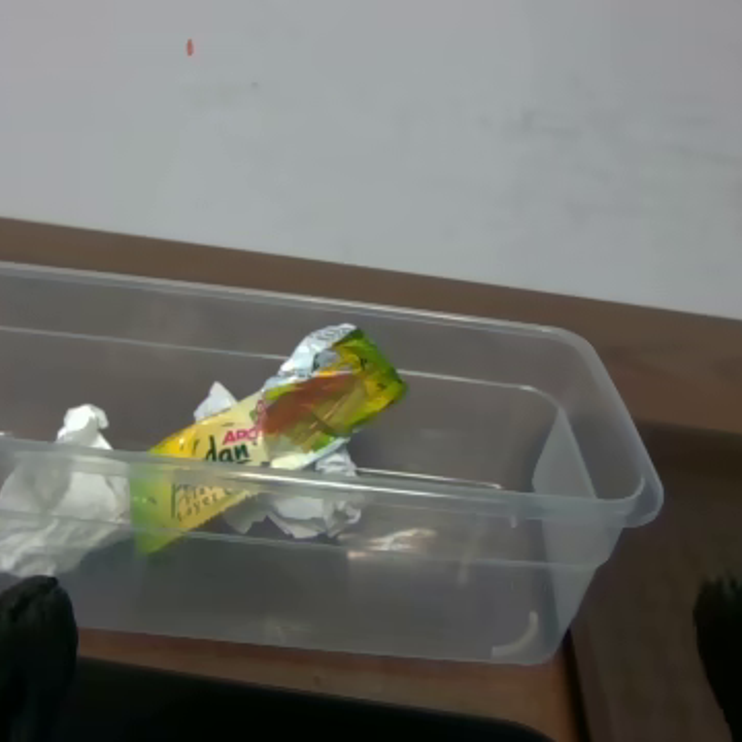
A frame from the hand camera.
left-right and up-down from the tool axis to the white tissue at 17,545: 13.3 cm to the left, 9.2 cm down
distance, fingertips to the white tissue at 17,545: 20.2 cm
